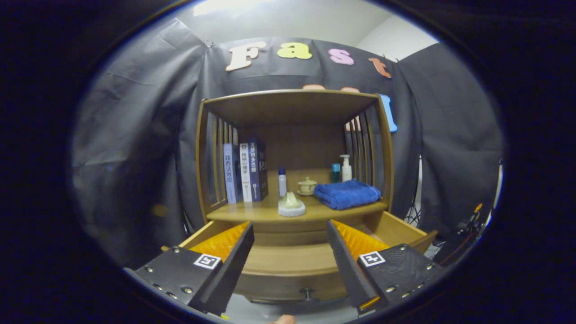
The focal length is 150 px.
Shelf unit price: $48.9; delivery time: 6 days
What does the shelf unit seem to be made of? Wood
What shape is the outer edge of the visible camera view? Rounded, roughly oval
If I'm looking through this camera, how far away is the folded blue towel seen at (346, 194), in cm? Around 38.6 cm
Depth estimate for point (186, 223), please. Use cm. Around 59.3 cm
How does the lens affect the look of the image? Fisheye distortion with dark corners
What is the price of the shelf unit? $48.9
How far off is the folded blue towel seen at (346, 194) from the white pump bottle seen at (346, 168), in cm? Around 25.8 cm
